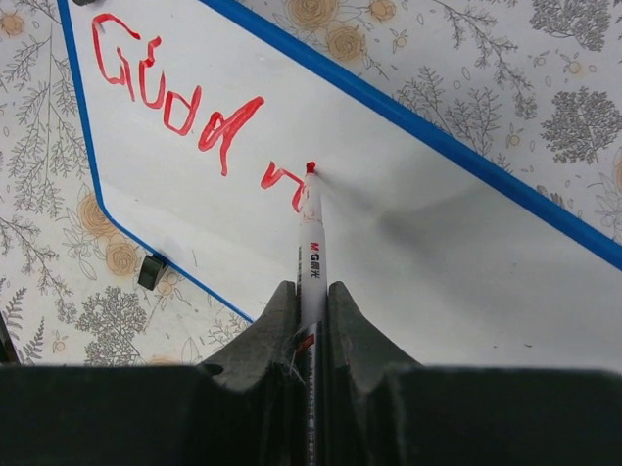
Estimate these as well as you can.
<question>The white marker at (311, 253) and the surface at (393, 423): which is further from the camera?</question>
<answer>the white marker at (311, 253)</answer>
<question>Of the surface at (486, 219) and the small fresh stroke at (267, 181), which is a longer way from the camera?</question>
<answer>the small fresh stroke at (267, 181)</answer>
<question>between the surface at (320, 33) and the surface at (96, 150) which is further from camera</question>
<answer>the surface at (320, 33)</answer>
